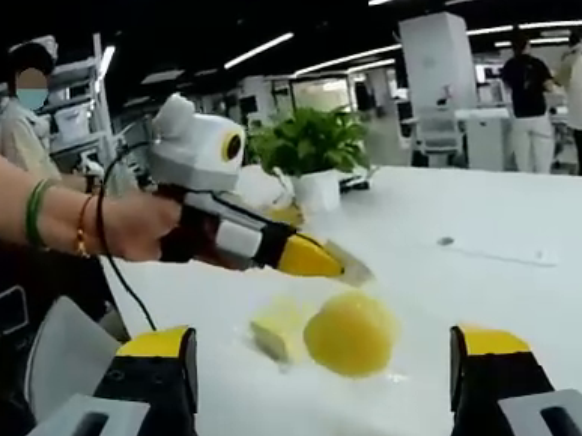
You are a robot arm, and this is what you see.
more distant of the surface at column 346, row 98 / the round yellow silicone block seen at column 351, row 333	The surface at column 346, row 98.
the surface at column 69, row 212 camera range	24.9 cm.
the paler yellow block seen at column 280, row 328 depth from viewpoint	43.1 cm.
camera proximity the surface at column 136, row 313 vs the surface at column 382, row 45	The surface at column 136, row 313.
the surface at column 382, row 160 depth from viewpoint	511.3 cm.
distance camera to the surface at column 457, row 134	299.3 cm.
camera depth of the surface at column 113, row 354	41.2 cm.
